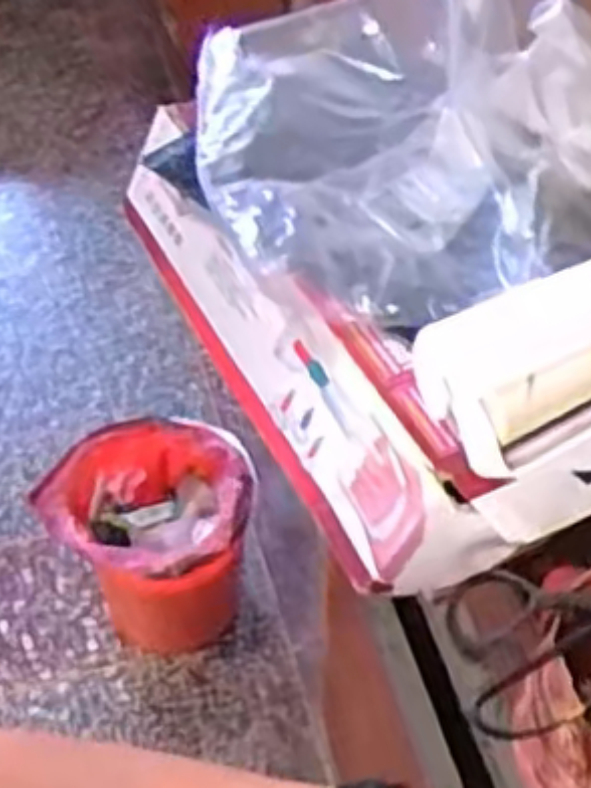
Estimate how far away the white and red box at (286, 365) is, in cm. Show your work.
Opposite edges: (134, 167), (483, 571)
Real size ≈ 31.4 cm
Size in the image = sqrt((483 - 134)^2 + (571 - 167)^2) = 534 px
Focal length ≈ 1170 px
Depth = focal length * real size / size in the image = 1170 * 31.4 / 534 = 68.8 cm
